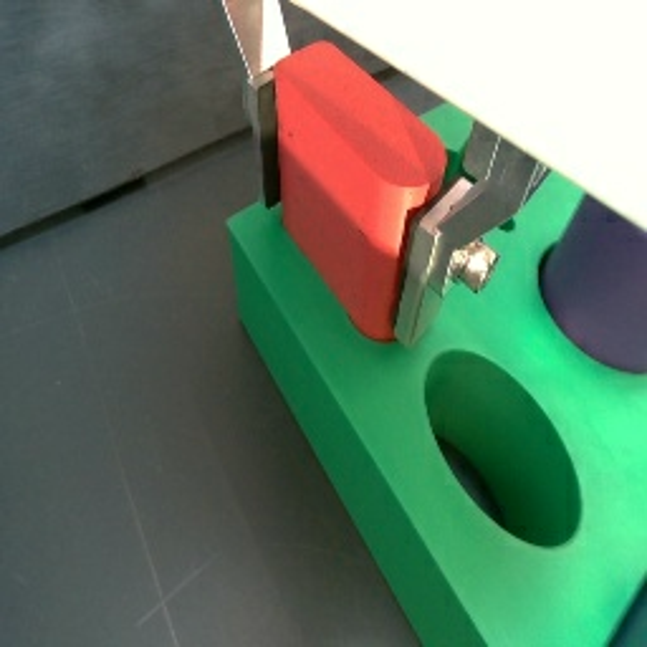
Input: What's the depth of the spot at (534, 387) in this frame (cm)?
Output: 13.6 centimeters.
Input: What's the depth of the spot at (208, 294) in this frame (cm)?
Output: 21.5 centimeters.
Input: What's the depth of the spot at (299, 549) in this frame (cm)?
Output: 15.7 centimeters.
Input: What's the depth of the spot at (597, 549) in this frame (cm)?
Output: 11.2 centimeters.
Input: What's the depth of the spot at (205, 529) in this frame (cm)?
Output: 15.8 centimeters.
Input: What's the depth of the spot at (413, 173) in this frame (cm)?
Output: 11.3 centimeters.
